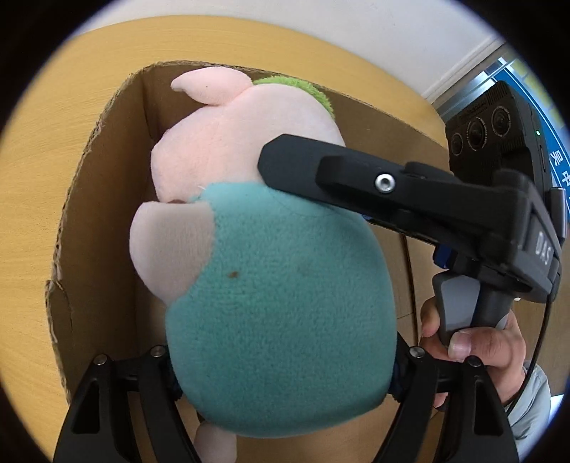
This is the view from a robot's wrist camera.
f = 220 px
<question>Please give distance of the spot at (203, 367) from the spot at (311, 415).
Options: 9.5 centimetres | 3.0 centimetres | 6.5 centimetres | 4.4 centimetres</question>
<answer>4.4 centimetres</answer>
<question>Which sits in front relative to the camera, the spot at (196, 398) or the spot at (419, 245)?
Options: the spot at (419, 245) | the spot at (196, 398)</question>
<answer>the spot at (196, 398)</answer>
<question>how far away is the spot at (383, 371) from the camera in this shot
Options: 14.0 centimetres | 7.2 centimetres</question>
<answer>7.2 centimetres</answer>
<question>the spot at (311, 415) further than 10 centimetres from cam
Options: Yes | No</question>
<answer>No</answer>
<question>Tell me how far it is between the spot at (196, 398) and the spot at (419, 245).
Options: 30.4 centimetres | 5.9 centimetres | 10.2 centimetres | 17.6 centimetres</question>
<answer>30.4 centimetres</answer>
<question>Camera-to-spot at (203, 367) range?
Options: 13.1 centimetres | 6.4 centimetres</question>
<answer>6.4 centimetres</answer>
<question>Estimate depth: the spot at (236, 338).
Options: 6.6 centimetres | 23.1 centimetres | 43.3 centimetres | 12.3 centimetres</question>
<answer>6.6 centimetres</answer>
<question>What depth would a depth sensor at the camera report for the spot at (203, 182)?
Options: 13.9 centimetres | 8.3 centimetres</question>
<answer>8.3 centimetres</answer>
